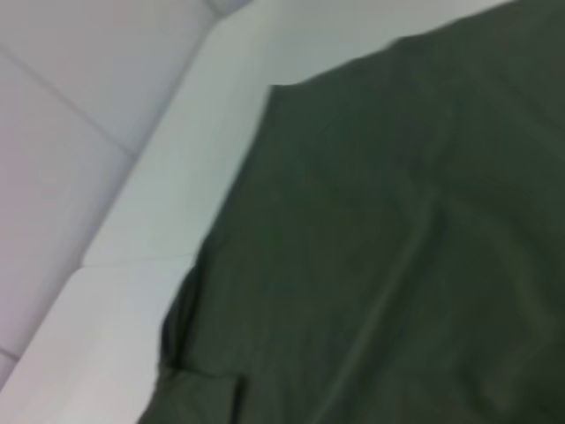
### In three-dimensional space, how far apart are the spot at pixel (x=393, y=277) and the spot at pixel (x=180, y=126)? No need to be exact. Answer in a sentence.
A string stretched from the spot at pixel (x=393, y=277) to the spot at pixel (x=180, y=126) would measure 587 millimeters.

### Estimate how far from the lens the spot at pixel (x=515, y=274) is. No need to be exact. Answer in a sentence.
The spot at pixel (x=515, y=274) appears at a camera distance of 354 millimeters.

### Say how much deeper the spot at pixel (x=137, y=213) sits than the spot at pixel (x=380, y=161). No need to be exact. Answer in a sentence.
The difference in camera distance, the spot at pixel (x=137, y=213) minus the spot at pixel (x=380, y=161), is 300 millimeters.

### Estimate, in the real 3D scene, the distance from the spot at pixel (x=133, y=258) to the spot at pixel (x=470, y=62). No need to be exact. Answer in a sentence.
The segment joining the spot at pixel (x=133, y=258) and the spot at pixel (x=470, y=62) has a length of 484 millimeters.

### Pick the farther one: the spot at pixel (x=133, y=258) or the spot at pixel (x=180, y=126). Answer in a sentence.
Given the spot at pixel (x=133, y=258) and the spot at pixel (x=180, y=126), the farther one from the lens is the spot at pixel (x=180, y=126).

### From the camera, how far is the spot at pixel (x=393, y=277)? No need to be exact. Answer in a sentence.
The camera depth at the spot at pixel (x=393, y=277) is 417 millimeters.

